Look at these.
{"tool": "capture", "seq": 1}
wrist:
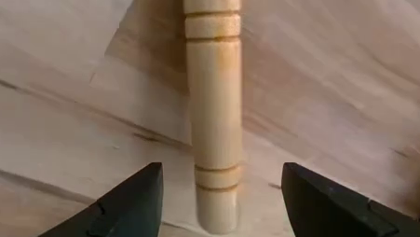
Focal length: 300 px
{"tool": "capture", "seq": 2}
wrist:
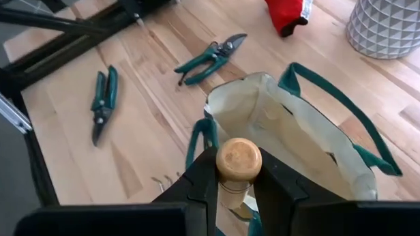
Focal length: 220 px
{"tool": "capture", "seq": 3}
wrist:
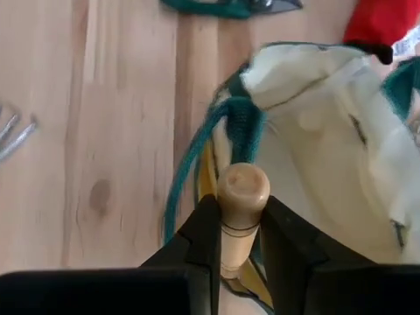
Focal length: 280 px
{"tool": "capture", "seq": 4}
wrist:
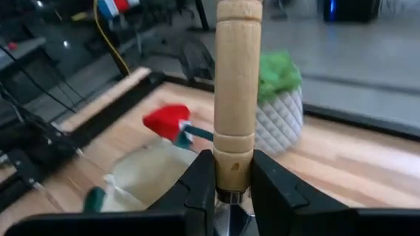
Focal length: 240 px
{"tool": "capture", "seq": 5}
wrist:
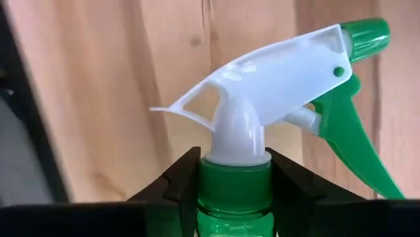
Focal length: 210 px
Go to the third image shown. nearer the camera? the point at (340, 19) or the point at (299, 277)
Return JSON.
{"result": "point at (299, 277)"}
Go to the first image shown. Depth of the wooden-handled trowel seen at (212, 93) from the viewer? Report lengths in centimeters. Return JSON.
{"result_cm": 9.4}
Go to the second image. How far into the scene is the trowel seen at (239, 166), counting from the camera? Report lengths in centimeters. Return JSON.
{"result_cm": 8.3}
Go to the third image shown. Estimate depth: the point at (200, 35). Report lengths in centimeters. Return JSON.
{"result_cm": 30.8}
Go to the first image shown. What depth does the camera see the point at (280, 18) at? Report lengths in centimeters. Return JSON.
{"result_cm": 11.4}
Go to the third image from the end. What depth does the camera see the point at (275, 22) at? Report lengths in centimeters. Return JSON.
{"result_cm": 33.0}
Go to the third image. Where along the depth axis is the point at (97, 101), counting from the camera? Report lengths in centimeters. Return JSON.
{"result_cm": 27.4}
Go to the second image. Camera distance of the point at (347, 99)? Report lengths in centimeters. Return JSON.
{"result_cm": 36.9}
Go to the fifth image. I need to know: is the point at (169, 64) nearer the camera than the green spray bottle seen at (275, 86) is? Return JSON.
{"result": false}
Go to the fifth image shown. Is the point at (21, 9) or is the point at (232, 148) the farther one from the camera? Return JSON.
{"result": "point at (21, 9)"}
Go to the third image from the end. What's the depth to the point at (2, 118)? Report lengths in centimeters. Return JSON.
{"result_cm": 25.4}
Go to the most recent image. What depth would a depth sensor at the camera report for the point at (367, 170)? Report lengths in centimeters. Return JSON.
{"result_cm": 8.4}
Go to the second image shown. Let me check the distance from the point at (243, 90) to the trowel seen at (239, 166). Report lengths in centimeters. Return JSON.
{"result_cm": 17.7}
